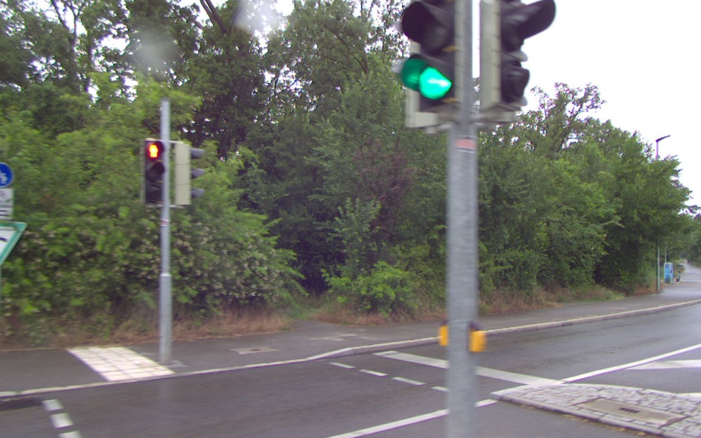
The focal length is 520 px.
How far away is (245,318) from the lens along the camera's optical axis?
11.4 metres

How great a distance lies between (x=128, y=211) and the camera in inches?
416

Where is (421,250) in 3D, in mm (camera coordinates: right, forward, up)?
(2093, 15733, -909)

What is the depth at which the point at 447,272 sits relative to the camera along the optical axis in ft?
11.2

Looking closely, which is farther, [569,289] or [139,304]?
[569,289]

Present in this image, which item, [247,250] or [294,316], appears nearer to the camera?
[247,250]

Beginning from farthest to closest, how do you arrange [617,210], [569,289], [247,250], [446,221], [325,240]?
[617,210], [569,289], [325,240], [247,250], [446,221]

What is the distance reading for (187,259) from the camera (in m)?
10.2

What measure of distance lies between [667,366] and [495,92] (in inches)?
245

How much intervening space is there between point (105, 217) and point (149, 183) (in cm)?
308

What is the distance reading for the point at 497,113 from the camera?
3.54 meters

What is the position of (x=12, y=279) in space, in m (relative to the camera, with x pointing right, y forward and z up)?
(-6.01, 8.70, -1.02)

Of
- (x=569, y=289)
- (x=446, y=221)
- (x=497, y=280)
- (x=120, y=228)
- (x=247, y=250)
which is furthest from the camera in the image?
(x=569, y=289)

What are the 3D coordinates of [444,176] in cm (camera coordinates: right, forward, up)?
(59, 340, 26)

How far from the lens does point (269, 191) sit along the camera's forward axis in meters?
20.3

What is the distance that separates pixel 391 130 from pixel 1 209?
9191 mm

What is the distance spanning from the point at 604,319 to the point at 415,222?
541cm

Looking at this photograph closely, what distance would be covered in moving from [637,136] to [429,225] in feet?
58.4

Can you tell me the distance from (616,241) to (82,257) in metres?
27.8

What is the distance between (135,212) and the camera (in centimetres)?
1084

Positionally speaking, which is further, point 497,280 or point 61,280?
point 497,280

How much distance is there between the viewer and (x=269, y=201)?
63.9 ft

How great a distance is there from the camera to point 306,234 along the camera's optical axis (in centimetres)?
2016
